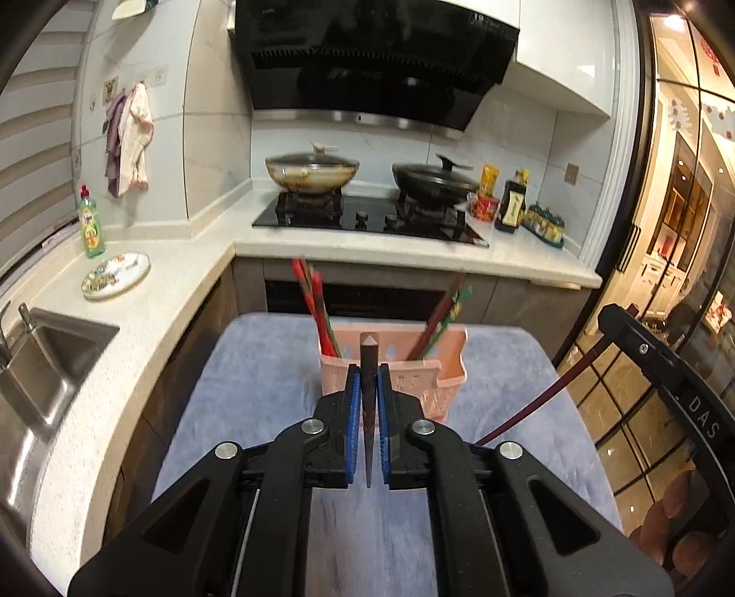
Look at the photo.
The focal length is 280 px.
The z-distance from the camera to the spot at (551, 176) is 44.3 inches.
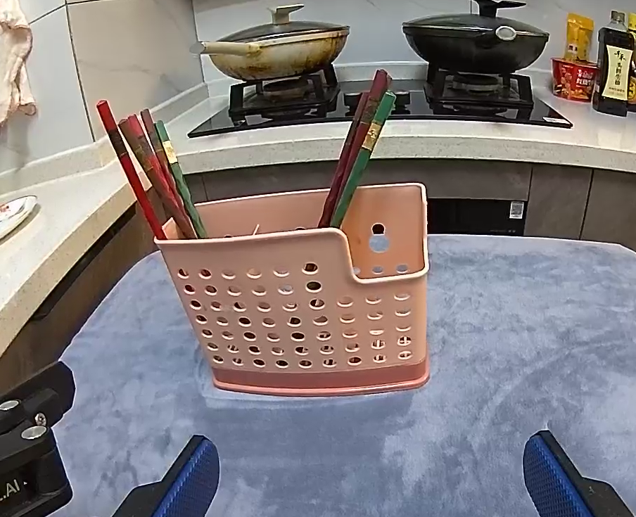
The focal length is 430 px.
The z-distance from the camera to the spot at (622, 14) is 28.2 inches.
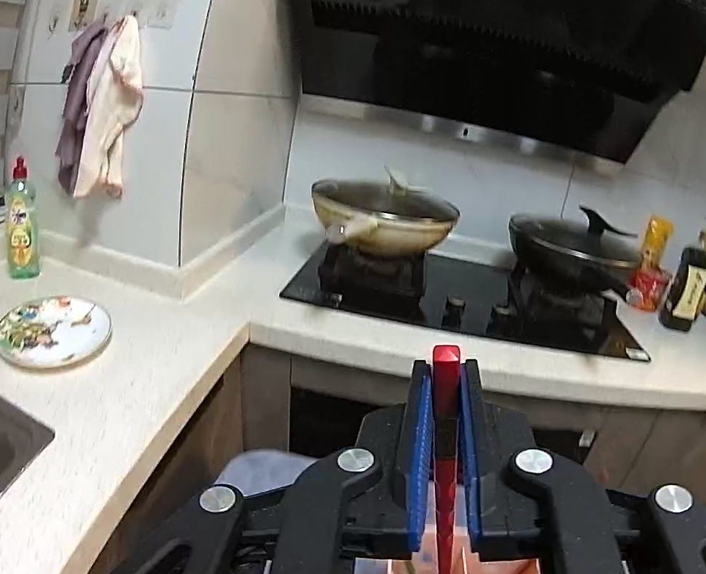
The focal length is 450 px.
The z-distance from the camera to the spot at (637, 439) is 29.3 inches.
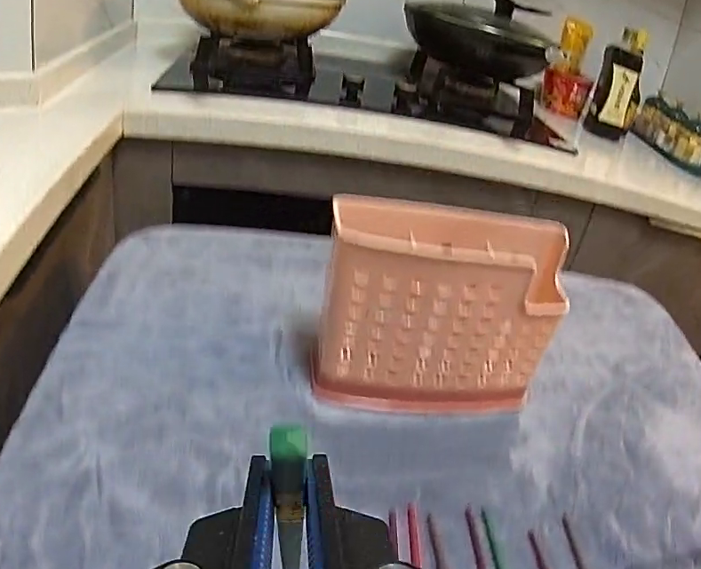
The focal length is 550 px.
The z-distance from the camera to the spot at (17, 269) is 17.2 inches.
